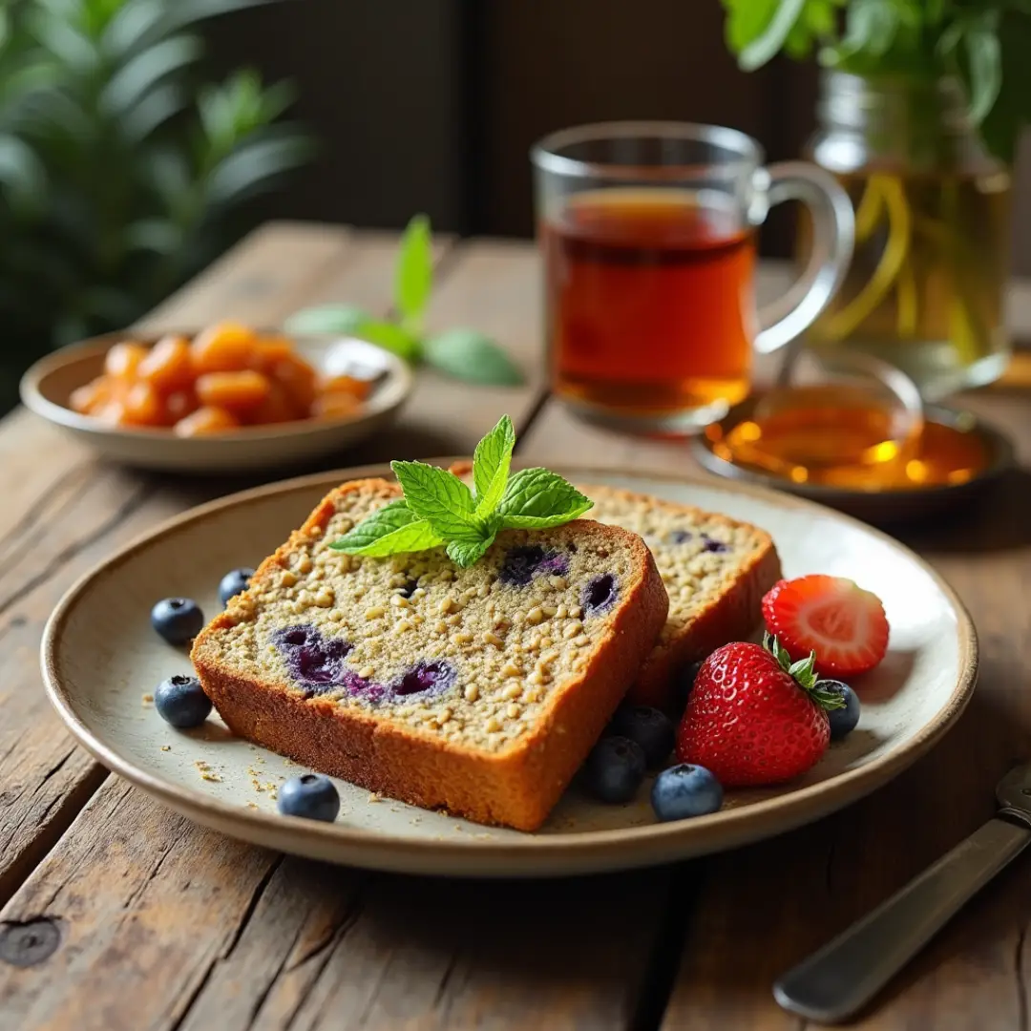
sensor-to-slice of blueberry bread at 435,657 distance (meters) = 0.564
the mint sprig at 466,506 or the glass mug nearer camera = mint sprig
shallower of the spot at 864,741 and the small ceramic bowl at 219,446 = spot at 864,741
